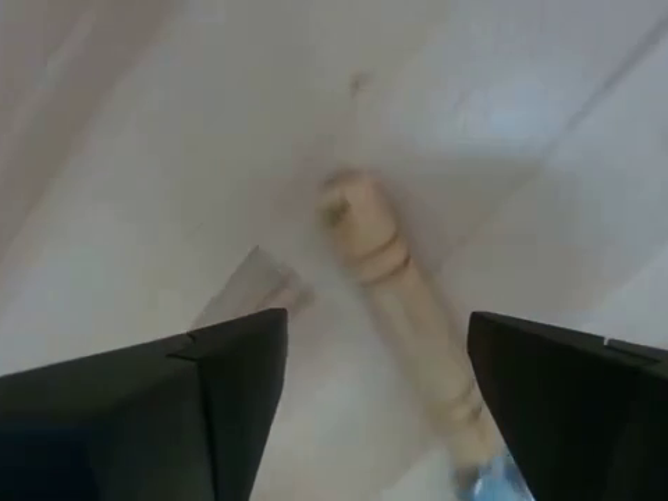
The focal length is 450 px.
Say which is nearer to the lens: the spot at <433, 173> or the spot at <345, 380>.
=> The spot at <433, 173>
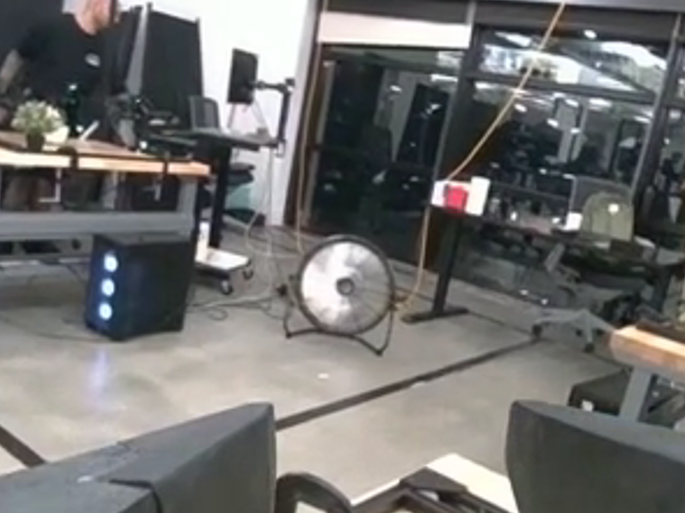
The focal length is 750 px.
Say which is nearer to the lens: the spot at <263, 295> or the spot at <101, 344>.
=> The spot at <101, 344>
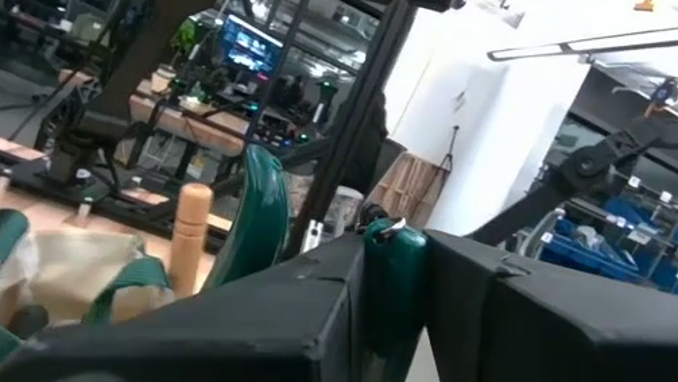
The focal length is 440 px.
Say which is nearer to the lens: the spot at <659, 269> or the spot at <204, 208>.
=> The spot at <204, 208>
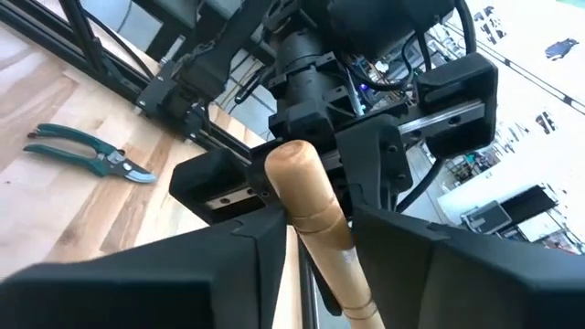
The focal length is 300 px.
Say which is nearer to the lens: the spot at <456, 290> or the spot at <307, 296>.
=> The spot at <456, 290>
